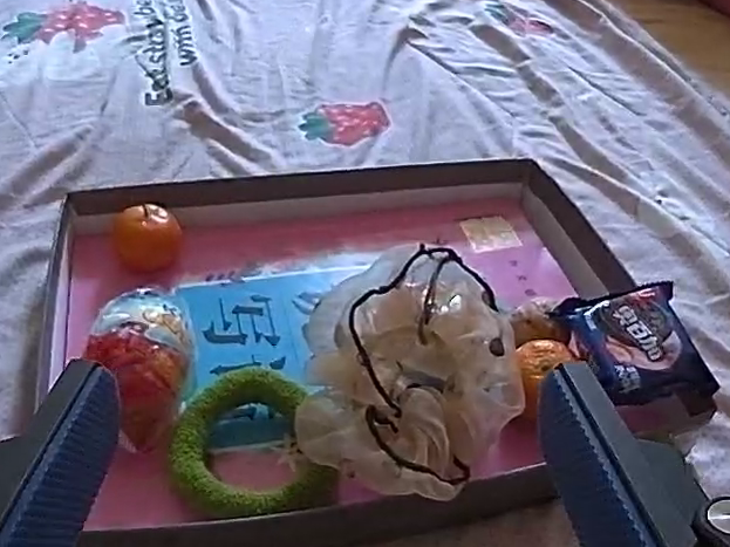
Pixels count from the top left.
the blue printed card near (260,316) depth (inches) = 14.8
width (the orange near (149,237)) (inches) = 1.6
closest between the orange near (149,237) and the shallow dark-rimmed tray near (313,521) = shallow dark-rimmed tray
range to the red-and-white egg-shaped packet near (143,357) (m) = 0.287
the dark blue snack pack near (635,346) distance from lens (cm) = 30.8
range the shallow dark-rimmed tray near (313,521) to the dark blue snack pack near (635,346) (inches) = 6.5
